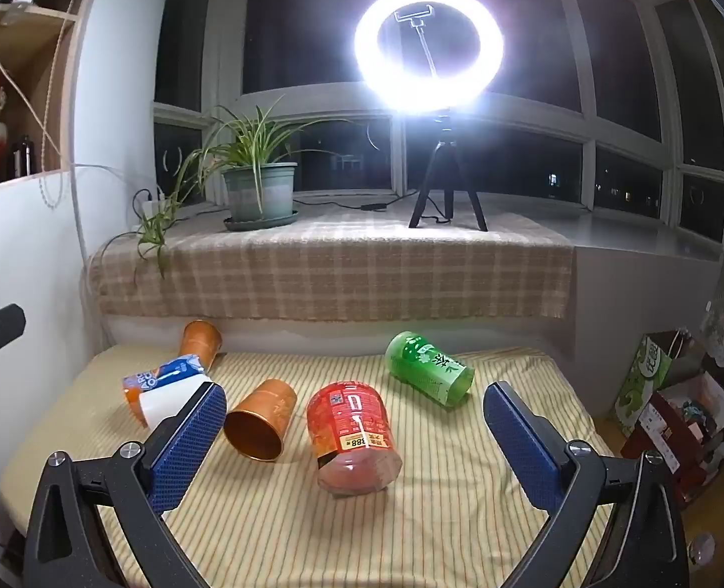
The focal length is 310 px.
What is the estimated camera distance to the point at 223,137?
3.398 ft

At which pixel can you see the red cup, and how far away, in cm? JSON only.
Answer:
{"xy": [353, 434], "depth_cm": 24.7}

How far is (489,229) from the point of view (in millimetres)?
480

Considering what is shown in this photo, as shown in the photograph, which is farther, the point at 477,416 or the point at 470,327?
the point at 470,327

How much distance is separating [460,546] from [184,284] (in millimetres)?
542

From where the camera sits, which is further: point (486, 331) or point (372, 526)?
point (486, 331)

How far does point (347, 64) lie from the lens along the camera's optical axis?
0.950m

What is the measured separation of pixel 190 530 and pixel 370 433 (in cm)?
21.2

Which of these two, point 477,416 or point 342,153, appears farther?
point 342,153

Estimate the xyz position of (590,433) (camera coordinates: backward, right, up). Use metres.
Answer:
(-0.286, 0.299, -0.181)

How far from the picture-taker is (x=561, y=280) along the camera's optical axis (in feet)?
1.445

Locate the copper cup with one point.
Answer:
[261,419]

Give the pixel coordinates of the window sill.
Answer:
[331,272]

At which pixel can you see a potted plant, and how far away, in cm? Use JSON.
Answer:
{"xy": [261, 197], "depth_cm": 50.4}

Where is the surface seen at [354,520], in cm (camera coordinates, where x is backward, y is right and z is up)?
(-23.3, -0.6, -21.4)

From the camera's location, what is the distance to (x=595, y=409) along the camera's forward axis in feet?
1.905

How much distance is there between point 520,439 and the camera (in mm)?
77

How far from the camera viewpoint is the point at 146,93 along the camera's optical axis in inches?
21.87

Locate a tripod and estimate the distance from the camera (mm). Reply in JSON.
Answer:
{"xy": [448, 162], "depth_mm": 470}

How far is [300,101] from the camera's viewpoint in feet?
3.259

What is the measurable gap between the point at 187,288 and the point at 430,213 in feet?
1.652

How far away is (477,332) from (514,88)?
45.39 inches
